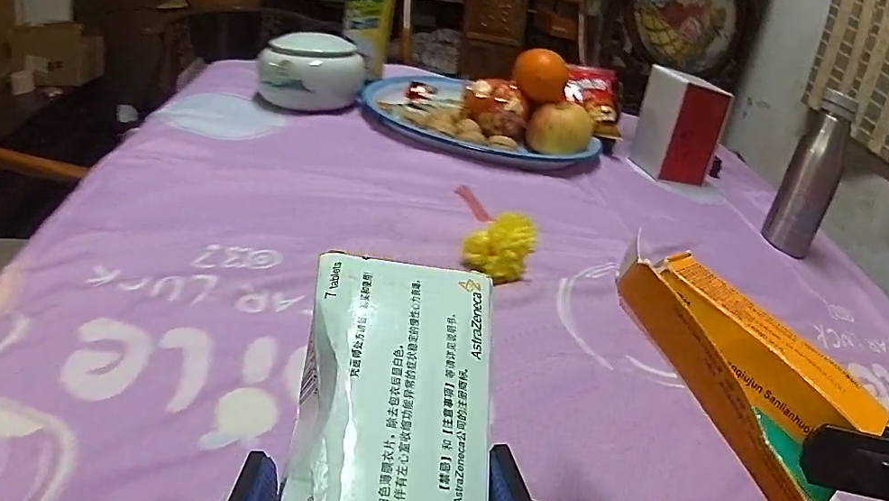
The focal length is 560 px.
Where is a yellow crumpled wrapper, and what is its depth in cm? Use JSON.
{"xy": [500, 244], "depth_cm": 39.0}
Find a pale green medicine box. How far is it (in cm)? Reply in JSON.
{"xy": [379, 468], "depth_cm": 10.4}
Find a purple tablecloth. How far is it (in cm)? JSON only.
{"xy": [126, 251], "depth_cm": 37.1}
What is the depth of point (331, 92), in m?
0.642
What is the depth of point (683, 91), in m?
0.581
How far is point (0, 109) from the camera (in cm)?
160.7
